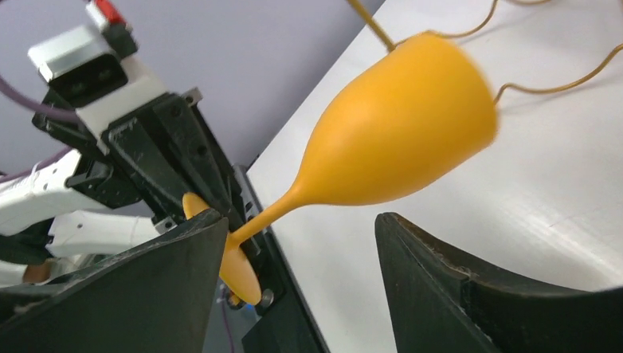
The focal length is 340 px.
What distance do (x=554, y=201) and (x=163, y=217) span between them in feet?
1.240

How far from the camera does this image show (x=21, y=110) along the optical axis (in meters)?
0.599

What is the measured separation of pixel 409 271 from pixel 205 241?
7.0 centimetres

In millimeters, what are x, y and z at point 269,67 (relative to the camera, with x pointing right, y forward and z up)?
(-90, 738, 235)

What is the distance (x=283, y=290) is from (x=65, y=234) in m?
0.330

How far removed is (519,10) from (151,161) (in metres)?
0.516

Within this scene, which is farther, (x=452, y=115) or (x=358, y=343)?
(x=358, y=343)

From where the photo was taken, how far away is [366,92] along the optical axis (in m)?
0.185

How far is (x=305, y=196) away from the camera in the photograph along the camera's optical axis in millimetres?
198

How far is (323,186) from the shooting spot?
19.3 centimetres

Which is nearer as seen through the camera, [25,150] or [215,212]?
[215,212]

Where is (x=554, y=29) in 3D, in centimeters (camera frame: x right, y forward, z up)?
(30.4, 43.0, 18.4)

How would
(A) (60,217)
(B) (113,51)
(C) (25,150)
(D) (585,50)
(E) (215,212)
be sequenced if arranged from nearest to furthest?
1. (E) (215,212)
2. (B) (113,51)
3. (D) (585,50)
4. (A) (60,217)
5. (C) (25,150)

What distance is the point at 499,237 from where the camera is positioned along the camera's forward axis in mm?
378

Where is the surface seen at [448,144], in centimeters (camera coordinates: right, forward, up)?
(7.4, 18.6, 1.7)

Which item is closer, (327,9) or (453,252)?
(453,252)

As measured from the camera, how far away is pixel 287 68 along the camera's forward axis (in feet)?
2.476

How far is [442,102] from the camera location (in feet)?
0.588

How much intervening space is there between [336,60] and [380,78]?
580mm

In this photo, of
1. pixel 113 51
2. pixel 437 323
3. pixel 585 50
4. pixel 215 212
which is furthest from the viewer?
pixel 585 50

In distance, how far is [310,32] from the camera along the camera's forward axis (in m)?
0.729

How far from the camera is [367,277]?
47.1 cm

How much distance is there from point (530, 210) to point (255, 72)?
1.873ft
